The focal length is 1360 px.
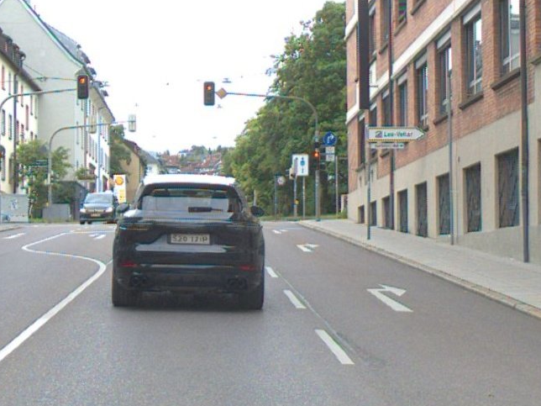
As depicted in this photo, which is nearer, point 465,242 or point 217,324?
point 217,324

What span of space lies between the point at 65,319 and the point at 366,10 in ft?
121

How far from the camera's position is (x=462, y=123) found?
115 ft

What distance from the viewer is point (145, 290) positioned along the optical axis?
16.8 meters

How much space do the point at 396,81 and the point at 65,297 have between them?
29.3m

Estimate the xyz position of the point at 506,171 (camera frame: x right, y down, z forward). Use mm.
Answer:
(5294, -666, 30611)

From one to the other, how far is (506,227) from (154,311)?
1472cm

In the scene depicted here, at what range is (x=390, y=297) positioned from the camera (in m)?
20.7

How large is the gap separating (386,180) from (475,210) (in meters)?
15.4

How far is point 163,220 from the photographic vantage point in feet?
54.4

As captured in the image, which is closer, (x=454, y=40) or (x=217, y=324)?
(x=217, y=324)

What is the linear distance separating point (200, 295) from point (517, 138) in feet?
44.3

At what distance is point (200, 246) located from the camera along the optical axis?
16.6 meters

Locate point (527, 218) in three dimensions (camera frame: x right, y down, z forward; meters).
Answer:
(5.22, 0.28, 27.79)

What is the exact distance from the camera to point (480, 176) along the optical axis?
33283 millimetres

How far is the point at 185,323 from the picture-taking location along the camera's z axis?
15.7 metres

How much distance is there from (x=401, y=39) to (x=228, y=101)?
17177 millimetres

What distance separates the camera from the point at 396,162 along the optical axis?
47063 mm

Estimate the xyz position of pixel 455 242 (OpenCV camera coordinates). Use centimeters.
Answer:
(483, 99, 3552)

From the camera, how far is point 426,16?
40.6 metres
